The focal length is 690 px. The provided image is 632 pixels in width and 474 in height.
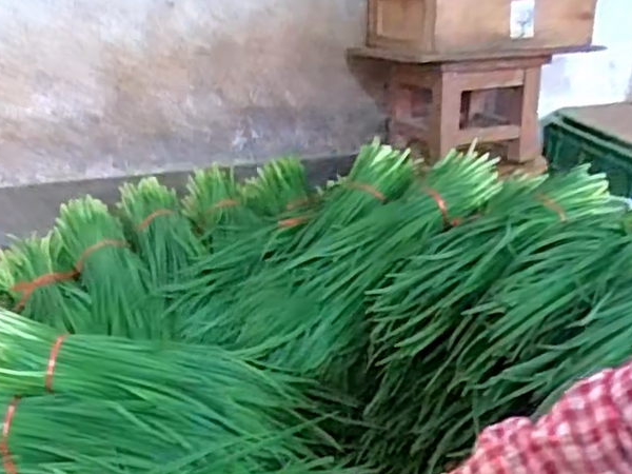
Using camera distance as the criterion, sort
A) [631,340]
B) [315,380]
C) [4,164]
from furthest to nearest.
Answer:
[4,164] → [315,380] → [631,340]

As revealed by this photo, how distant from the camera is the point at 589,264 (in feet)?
2.88

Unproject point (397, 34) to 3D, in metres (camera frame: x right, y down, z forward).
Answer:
(0.162, -0.404, 1.389)

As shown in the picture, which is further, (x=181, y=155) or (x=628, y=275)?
(x=181, y=155)

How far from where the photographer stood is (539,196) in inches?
39.58

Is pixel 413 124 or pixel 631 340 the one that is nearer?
pixel 631 340

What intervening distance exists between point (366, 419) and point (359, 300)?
0.15m

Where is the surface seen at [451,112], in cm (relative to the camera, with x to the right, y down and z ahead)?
(26.9, -24.9, 139.5)

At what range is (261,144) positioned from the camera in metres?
1.55

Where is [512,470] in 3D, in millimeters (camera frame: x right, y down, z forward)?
(119, 141, 425)

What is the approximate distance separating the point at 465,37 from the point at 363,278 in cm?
56.6

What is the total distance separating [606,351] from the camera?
2.604 feet

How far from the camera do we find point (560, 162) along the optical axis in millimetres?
1512

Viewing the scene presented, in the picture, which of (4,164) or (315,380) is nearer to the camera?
(315,380)

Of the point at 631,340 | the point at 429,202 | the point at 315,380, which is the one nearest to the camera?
the point at 631,340

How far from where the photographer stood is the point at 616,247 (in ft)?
2.99

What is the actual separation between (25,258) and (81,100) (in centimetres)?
45.0

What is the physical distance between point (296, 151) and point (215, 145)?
19.4 centimetres

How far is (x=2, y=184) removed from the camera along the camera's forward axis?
4.644 feet

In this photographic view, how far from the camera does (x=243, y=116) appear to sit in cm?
150.4

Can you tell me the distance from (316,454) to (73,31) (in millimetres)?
963

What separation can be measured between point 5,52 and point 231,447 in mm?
916

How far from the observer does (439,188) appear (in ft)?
3.47
